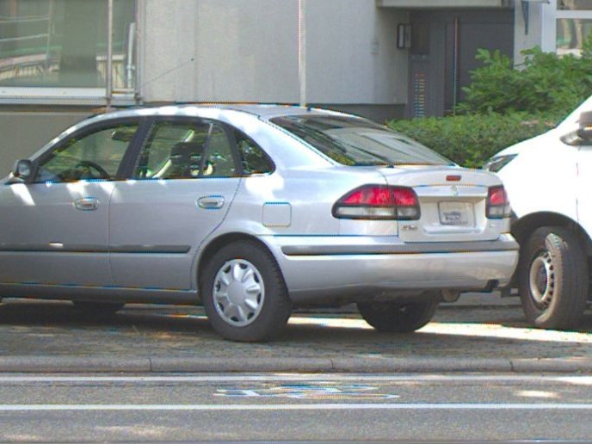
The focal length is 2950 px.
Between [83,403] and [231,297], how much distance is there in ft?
12.3

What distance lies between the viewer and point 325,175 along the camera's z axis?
57.1 feet

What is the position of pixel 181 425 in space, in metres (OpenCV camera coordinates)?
(-0.50, 0.89, 12.92)

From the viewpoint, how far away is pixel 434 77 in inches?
1303

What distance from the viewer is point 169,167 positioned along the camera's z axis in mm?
18268

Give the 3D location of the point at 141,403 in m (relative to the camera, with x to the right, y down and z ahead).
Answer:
(-0.74, 0.86, 14.12)

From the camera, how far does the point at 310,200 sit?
17491 millimetres

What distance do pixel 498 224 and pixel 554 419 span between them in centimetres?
443

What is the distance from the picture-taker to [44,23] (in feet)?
86.0

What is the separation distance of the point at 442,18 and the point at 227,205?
51.1 ft

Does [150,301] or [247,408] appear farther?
[150,301]

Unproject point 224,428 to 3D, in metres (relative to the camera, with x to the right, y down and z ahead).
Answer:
(-0.31, 0.89, 12.83)

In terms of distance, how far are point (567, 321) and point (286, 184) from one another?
2.53m

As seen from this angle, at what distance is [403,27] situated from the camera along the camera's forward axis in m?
31.9

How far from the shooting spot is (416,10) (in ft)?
106

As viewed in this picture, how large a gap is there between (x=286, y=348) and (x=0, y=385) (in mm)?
2834

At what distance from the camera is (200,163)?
1838 cm

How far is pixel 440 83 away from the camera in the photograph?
3312 cm

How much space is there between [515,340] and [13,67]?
9.01m
